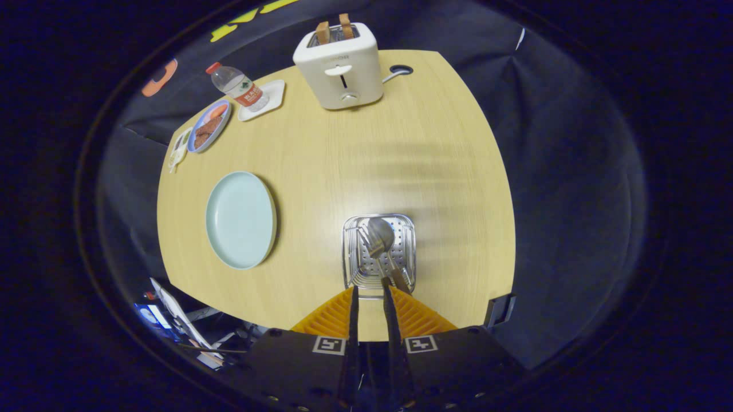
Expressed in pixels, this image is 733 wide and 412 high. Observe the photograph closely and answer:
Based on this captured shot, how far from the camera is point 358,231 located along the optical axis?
0.843 feet

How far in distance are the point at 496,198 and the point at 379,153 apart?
8.87 inches

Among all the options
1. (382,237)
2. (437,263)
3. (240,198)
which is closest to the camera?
(382,237)

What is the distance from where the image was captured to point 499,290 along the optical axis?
25.2 centimetres

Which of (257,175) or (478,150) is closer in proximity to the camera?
(478,150)

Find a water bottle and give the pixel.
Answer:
(238,86)

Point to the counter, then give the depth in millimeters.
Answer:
[424,143], 288 millimeters

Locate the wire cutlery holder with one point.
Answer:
(350, 251)

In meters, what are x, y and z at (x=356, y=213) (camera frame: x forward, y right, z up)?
(0.290, -0.024, -0.005)

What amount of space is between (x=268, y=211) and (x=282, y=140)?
161mm

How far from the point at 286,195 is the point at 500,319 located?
1.558 feet

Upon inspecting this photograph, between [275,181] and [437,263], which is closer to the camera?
[437,263]

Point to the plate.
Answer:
(240,220)

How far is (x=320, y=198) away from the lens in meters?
0.296

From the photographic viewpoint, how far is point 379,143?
29.4 cm

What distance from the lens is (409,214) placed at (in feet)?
0.932

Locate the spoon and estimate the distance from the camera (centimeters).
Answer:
(380, 233), 25.2 centimeters

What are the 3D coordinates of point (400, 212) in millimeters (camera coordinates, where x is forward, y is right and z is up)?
(285, 44, -2)

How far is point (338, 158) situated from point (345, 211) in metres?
0.104

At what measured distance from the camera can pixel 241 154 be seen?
31.3 cm

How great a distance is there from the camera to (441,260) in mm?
274

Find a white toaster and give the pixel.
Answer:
[339, 66]

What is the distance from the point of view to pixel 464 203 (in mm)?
278
